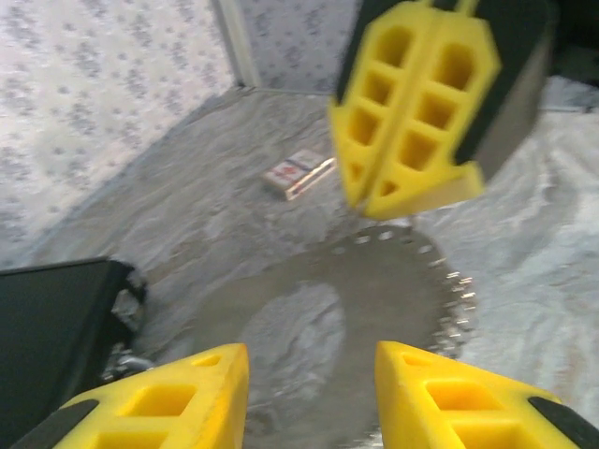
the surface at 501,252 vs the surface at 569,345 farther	The surface at 501,252.
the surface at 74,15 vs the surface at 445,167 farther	The surface at 74,15.
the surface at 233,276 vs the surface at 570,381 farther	The surface at 233,276.
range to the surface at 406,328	32.9 centimeters.
